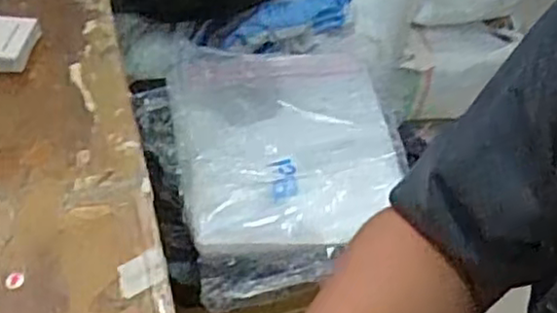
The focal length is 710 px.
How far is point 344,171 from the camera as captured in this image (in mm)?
1009

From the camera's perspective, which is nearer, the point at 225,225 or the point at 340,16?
the point at 225,225

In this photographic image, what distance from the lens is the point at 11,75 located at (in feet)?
1.798

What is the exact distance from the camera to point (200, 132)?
101.5cm

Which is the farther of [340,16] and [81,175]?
[340,16]

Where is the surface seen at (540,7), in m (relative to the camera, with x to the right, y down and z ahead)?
(0.605, -0.345, 1.664)

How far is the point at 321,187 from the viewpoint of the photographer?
0.989 metres

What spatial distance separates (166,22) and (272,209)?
474 millimetres

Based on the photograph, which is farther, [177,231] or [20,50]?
[177,231]

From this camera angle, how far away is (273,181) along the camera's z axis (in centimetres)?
98.4

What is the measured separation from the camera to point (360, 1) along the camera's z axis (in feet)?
4.455

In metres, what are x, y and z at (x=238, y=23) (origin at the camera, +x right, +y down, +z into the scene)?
(-0.070, -0.229, 1.227)

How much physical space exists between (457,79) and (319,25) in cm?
40.1

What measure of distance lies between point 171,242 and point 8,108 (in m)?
0.439

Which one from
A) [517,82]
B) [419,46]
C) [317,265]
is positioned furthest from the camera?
[419,46]

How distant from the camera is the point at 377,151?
3.381ft

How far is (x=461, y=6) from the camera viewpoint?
150.0 centimetres

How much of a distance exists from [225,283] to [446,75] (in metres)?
0.814

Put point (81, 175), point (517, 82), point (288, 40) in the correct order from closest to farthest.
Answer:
point (517, 82) → point (81, 175) → point (288, 40)

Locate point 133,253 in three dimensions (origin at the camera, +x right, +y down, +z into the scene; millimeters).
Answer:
(-89, 60, 433)

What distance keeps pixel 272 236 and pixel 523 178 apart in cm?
62.4

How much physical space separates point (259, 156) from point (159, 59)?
1.347 feet

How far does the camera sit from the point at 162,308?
1.323 feet
